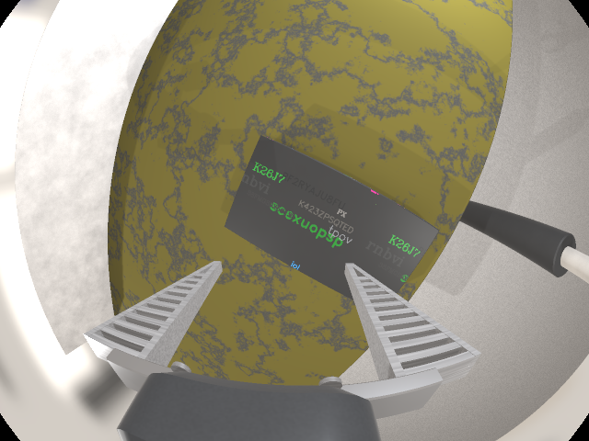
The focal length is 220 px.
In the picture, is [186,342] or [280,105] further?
[186,342]

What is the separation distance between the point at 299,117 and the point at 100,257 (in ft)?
2.27

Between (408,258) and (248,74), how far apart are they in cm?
36.0

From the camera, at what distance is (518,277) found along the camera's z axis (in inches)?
34.38

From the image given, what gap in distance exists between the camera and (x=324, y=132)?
0.29m

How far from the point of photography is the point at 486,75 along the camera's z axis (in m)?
0.19

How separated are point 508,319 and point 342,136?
1.83m

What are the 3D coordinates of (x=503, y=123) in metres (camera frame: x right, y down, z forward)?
(1.199, -0.556, 0.754)

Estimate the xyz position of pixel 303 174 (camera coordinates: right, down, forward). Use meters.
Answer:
(0.010, -0.056, 0.258)

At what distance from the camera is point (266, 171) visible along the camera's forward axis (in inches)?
10.61

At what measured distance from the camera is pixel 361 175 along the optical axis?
0.940 ft

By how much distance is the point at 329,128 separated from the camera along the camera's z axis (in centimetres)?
28.4

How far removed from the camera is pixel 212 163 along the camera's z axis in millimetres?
343

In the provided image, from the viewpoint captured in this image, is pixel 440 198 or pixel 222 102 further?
pixel 222 102

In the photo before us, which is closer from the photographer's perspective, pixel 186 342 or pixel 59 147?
pixel 59 147

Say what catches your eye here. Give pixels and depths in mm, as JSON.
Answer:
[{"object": "box", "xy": [325, 220], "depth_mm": 262}]

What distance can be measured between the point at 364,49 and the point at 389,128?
0.13m

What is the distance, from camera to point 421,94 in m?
0.24
